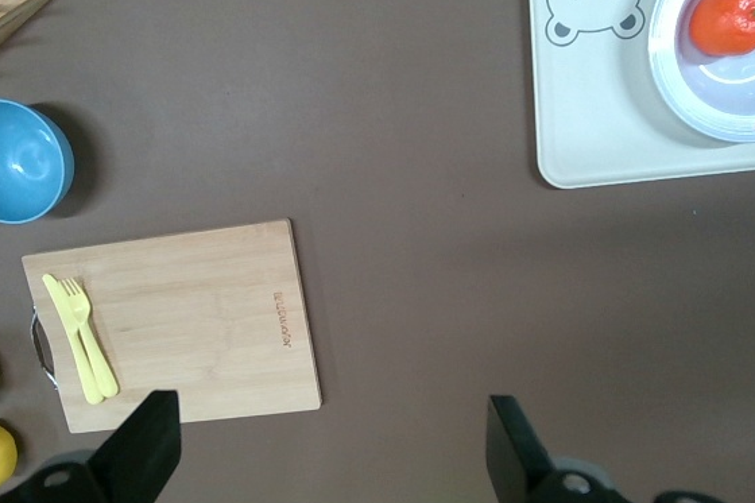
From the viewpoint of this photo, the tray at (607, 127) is 574 mm away.
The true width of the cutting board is 324 mm.
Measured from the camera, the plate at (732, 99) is 562 mm away.
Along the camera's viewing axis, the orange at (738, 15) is 502 mm out.
